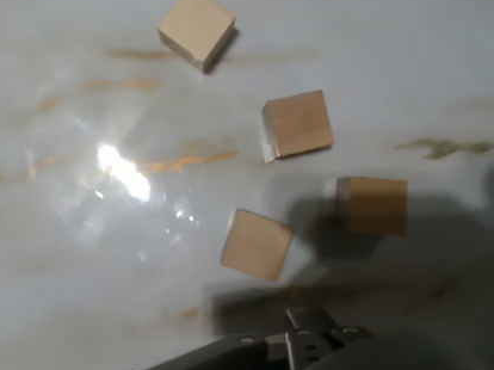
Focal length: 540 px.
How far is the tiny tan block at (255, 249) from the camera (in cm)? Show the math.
True span: about 3.0 cm
Opposite edges: (247, 274), (266, 218)
Span in pixels = sqrt((266 - 247)^2 + (274 - 218)^2) = 59 px
Distance = focal length * true span / span in pixels = 540 * 3.0 / 59 = 27.5 cm
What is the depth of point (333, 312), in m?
0.312
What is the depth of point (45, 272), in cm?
30.6
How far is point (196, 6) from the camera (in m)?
0.282
